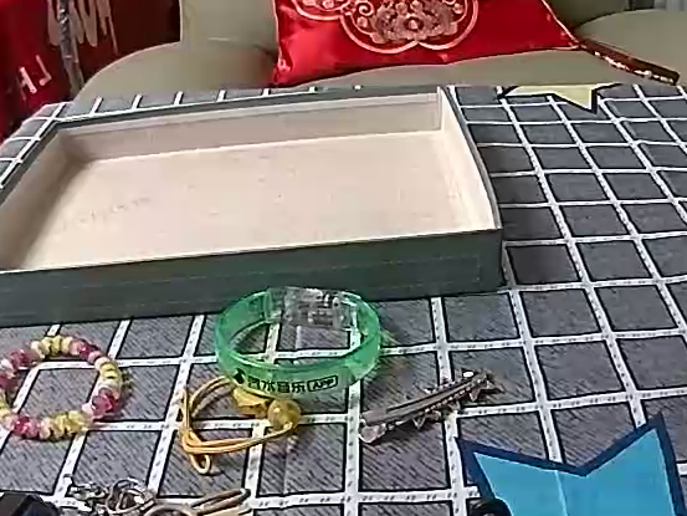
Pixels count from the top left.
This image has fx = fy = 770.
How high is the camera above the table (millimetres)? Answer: 220 millimeters
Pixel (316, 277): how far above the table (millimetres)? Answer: 18 millimeters
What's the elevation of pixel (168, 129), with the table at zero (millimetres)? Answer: 21 millimeters
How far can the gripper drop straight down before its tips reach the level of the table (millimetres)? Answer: 118 millimeters
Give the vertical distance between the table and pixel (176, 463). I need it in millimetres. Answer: 0 millimeters
